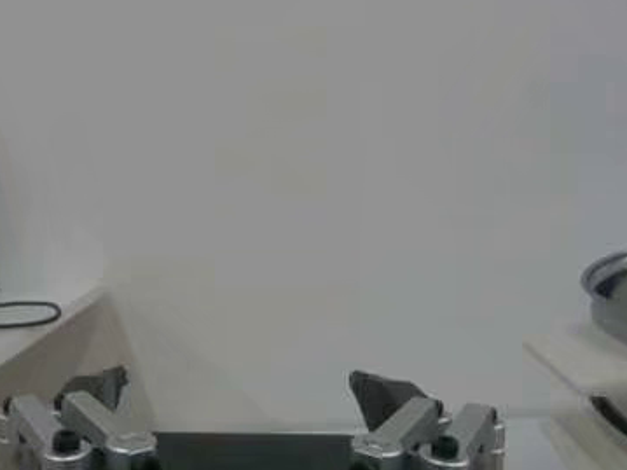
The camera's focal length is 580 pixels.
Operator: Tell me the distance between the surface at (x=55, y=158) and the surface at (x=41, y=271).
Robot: The distance from the surface at (x=55, y=158) to the surface at (x=41, y=271) is 14.9 centimetres.
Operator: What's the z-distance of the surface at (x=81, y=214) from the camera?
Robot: Relative to the camera, the surface at (x=81, y=214) sits at a depth of 69.3 centimetres.
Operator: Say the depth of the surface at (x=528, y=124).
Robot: Measured from the camera, the surface at (x=528, y=124) is 65.3 centimetres away.
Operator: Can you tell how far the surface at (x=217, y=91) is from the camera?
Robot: The camera sees the surface at (x=217, y=91) at a depth of 66.8 centimetres.
